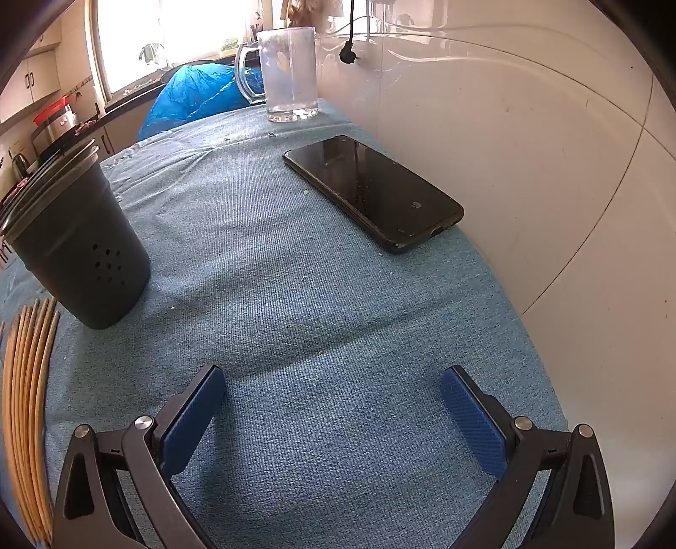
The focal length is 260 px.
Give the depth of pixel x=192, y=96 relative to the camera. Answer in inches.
The depth is 19 in.
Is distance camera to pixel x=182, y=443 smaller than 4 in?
Yes.
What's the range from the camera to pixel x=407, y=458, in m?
It's 0.09 m away.
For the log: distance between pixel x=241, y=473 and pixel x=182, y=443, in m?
0.04 m or so.
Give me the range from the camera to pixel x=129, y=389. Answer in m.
Around 0.10 m.
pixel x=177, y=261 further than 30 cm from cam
No.
